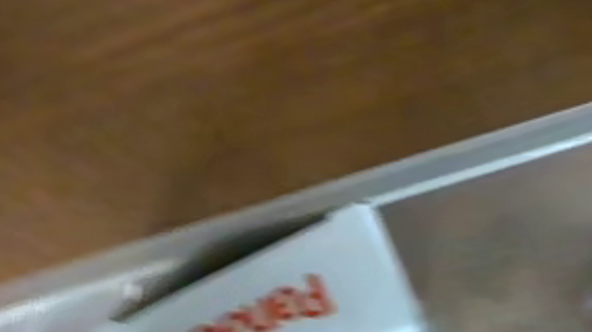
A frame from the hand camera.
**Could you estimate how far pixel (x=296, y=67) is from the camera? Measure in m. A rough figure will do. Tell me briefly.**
The distance from the camera to pixel (x=296, y=67) is 0.22 m.

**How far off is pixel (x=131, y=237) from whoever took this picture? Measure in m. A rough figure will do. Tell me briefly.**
Relative to the camera, pixel (x=131, y=237) sits at a depth of 0.23 m.

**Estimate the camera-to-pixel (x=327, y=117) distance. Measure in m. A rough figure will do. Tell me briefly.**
Along the camera's viewing axis, pixel (x=327, y=117) is 0.22 m out.

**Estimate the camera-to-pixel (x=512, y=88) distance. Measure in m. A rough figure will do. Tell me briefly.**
In this image, the depth of pixel (x=512, y=88) is roughly 0.22 m.

